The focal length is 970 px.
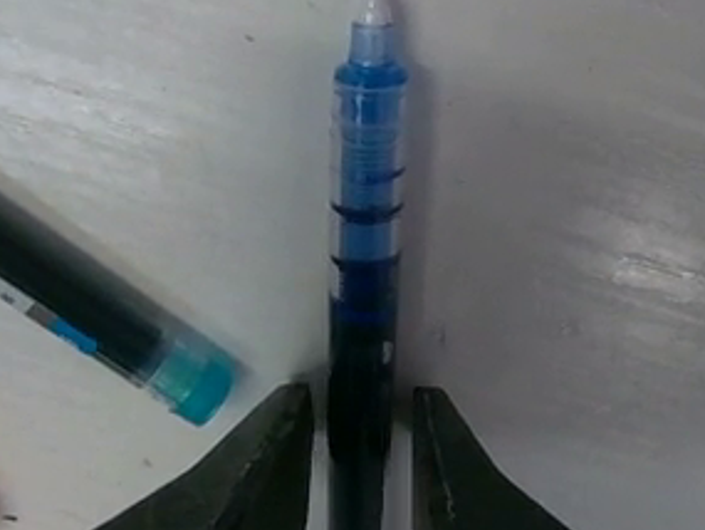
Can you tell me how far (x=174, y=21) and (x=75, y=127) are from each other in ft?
0.066

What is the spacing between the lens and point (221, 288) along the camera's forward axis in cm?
13.8

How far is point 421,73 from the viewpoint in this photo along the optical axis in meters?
0.121

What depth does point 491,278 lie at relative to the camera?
13.5 centimetres

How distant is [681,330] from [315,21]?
0.067 metres

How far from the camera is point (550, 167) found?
0.126 m

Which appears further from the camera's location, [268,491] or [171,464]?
[171,464]

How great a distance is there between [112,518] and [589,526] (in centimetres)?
9.1

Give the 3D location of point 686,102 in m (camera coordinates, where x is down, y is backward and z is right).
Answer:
(-0.020, -0.121, 0.042)

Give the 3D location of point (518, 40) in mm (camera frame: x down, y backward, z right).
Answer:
(-27, -118, 20)

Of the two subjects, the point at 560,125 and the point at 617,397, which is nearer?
the point at 560,125

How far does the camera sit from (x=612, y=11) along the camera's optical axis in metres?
0.116

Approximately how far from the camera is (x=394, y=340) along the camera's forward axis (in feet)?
0.454

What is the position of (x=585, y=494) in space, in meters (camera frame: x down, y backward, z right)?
(0.037, -0.153, 0.037)

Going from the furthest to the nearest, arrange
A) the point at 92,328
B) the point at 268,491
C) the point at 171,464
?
the point at 171,464
the point at 92,328
the point at 268,491

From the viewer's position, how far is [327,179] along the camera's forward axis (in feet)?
0.422

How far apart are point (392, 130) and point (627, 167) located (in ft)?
0.103

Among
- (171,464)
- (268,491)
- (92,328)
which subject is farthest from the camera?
(171,464)

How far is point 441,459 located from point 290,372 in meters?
0.038

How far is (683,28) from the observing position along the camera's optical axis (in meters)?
0.116

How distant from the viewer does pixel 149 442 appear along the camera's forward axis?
0.153 meters

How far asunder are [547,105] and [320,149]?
30 mm
